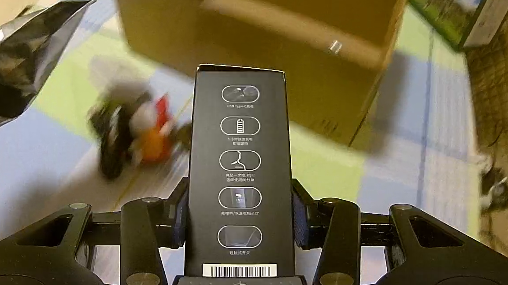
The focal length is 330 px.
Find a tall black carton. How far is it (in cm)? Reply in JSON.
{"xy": [240, 168], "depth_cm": 11.9}
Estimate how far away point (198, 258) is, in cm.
10.1
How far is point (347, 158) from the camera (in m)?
0.354
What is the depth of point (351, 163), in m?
0.349
